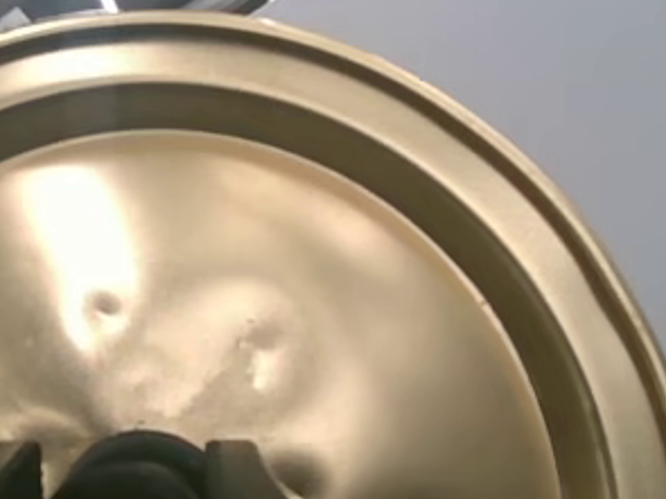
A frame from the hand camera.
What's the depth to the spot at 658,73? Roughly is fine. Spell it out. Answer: forty-five centimetres
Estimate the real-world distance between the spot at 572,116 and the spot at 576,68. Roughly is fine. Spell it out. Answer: three centimetres
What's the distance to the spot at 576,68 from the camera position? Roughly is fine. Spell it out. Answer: forty-five centimetres
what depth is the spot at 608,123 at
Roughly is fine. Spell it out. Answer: forty-four centimetres
